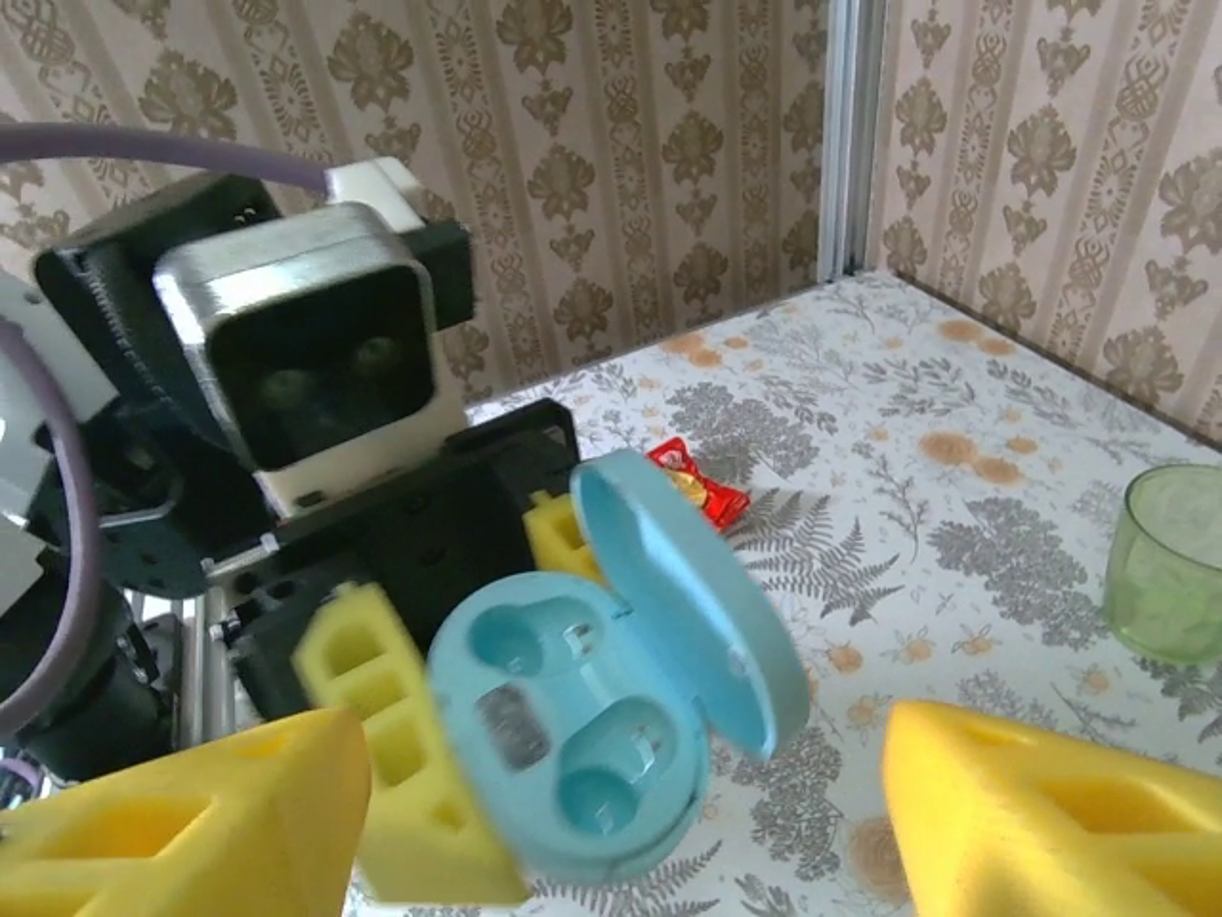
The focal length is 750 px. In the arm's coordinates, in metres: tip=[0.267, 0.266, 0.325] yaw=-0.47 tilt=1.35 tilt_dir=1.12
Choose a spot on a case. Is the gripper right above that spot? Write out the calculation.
Case: pixel (573, 736)
Spot straight below the gripper: (650, 862)
Gap right in the image ≈ -0.012 m
Gap up in the image ≈ 0.019 m
Image right, in the arm's axes = (cos(yaw), sin(yaw)) = (cos(-0.47), sin(-0.47)) = (0.892, -0.453)
Image up, in the arm's axes = (-sin(yaw), cos(yaw)) = (0.453, 0.892)
Move = gap right × image right + gap up × image up = -0.012 × (0.892, -0.453) + 0.019 × (0.453, 0.892) = (-0.002, 0.022) m
Target = tip + move = (0.267, 0.266) + (-0.002, 0.022) = (0.265, 0.288) m
Length of the move = √((-0.002)² + 0.022²) = 0.022 m
Lined up (within 0.02 m)? 0.022 ≥ 0.02, so no
